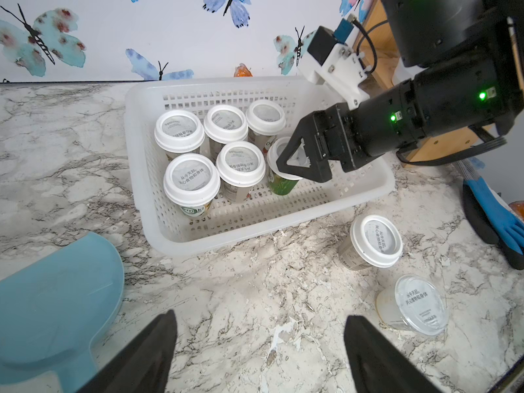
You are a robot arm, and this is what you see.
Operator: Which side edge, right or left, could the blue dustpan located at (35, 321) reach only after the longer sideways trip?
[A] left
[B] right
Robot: [B]
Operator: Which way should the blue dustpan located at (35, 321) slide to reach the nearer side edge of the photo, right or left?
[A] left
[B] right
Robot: [A]
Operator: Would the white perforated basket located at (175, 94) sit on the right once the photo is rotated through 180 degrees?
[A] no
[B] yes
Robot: [B]
